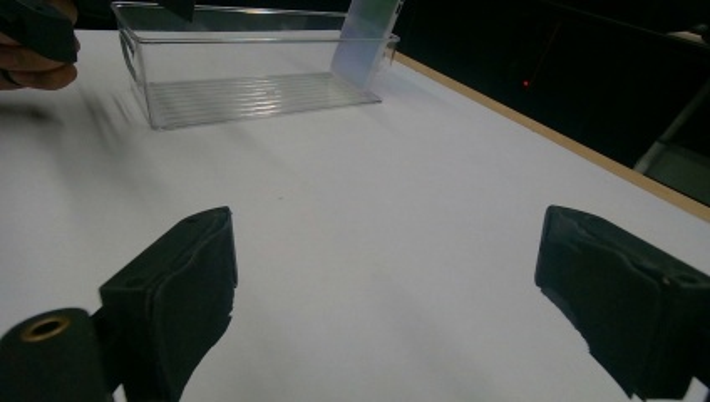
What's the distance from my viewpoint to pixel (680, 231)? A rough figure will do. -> 322 millimeters
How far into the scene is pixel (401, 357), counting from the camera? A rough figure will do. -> 178 millimeters
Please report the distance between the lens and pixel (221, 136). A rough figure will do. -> 309 millimeters
